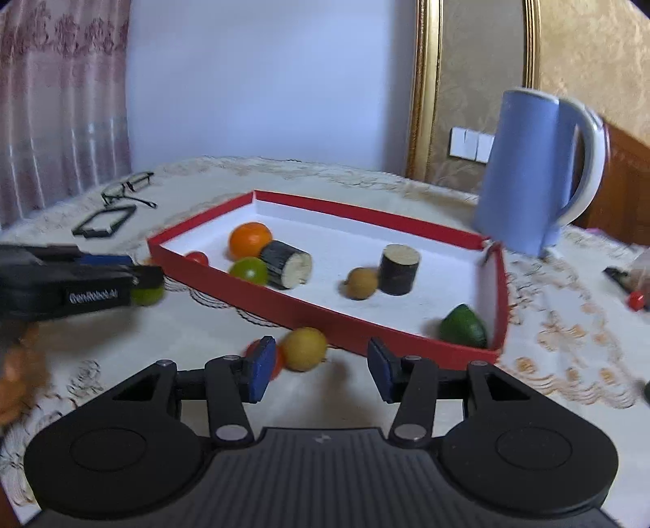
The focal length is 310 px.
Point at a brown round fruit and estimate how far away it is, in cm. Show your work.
Position in the image: (362, 279)
Edge pixels: (345, 283), (377, 283)
Apparent span = 377 - 345 = 32 px
Real span ~ 2.7 cm
Distance from the camera = focal length * real span / apparent span = 310 * 2.7 / 32 = 26.2 cm
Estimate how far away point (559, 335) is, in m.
0.212
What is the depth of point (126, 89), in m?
1.007
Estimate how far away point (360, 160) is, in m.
0.996
